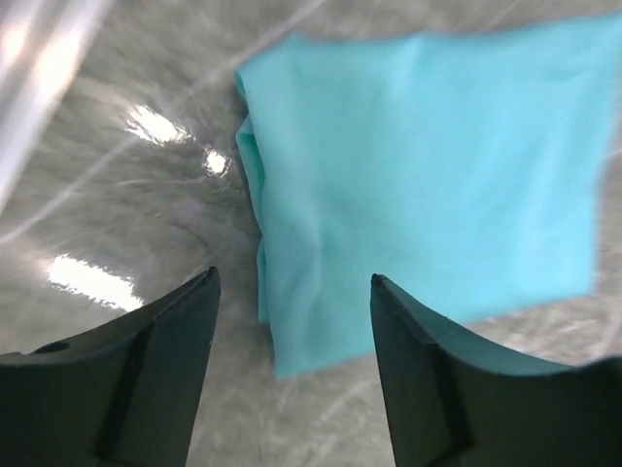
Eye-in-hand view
The shirt near <428, 185> — depth (inches)? Format: JSON

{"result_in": 9.7}

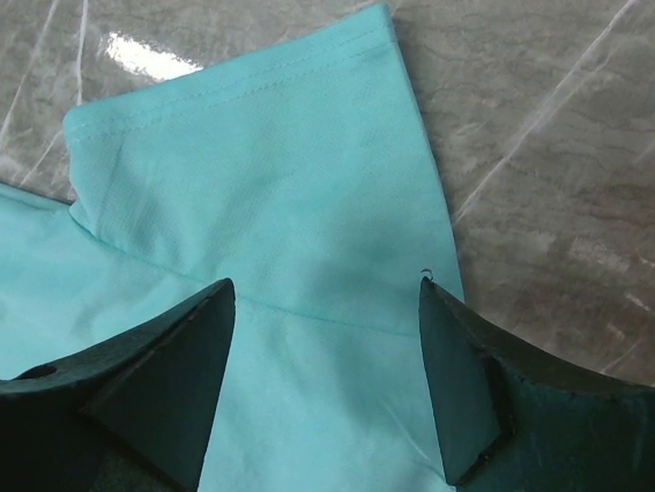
The sleeve near <263, 168> — depth (inches)? Format: JSON

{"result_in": 7.8}

